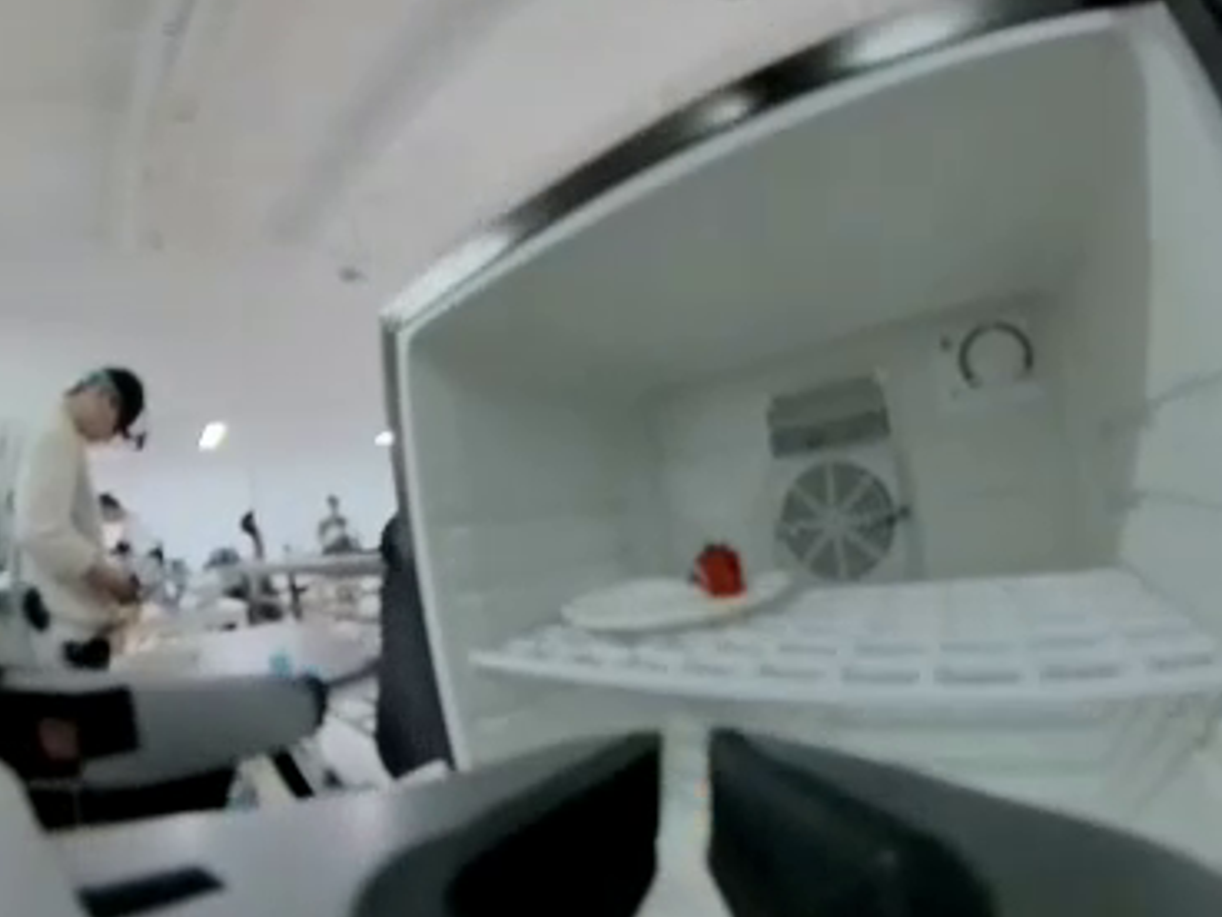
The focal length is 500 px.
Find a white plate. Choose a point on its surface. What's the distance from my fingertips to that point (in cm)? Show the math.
Where the fingertips would meet: pixel (647, 730), depth ≈ 10.7 cm
White plate: pixel (679, 609), depth ≈ 29.2 cm
Ahead = object depth - fingertip depth = 29.2 - 10.7 = 18.5 cm
Right of the fingertips ≈ 0.7 cm
Down from the fingertips ≈ 1.5 cm
Straight-line distance = sqrt(ahead^2 + right^2 + down^2) = sqrt(18.5^2 + 0.7^2 + 1.5^2) = 18.6 cm
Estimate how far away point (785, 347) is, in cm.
35.1
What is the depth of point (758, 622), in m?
0.266
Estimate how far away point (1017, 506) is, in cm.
28.4
